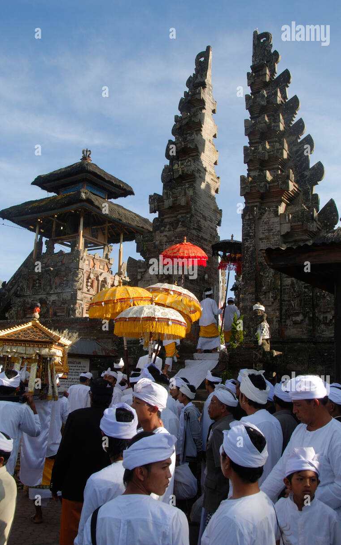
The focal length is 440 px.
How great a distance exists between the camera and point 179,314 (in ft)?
29.6

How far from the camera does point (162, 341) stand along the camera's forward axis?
1201cm

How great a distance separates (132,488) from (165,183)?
1666 centimetres

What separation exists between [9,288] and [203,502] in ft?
77.4

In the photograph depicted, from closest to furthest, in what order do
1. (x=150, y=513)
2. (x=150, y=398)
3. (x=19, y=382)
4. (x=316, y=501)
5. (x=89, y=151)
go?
(x=150, y=513)
(x=316, y=501)
(x=150, y=398)
(x=19, y=382)
(x=89, y=151)

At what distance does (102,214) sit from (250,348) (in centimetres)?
1829

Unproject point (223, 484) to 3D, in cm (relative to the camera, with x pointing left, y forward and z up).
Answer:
(-50, 409, -199)

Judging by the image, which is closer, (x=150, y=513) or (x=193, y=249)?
(x=150, y=513)

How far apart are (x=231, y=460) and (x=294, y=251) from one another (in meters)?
5.57

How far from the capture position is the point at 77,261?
78.9 feet

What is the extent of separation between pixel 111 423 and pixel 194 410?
9.50 feet

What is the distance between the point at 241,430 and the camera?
2.58 m

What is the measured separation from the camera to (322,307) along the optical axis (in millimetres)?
12921

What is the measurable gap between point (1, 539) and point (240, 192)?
13.7 metres

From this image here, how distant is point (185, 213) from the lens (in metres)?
17.2

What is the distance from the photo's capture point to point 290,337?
40.2 feet

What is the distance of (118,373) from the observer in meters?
9.72

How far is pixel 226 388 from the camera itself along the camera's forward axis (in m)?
4.97

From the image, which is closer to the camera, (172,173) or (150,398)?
(150,398)

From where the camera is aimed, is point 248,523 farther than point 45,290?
No

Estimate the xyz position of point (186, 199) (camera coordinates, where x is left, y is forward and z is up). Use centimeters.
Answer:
(-63, 1703, 277)

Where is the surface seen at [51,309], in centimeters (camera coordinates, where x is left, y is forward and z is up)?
(626, 2331, -198)

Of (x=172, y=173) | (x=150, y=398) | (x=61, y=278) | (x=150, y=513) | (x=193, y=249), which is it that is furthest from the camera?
(x=61, y=278)
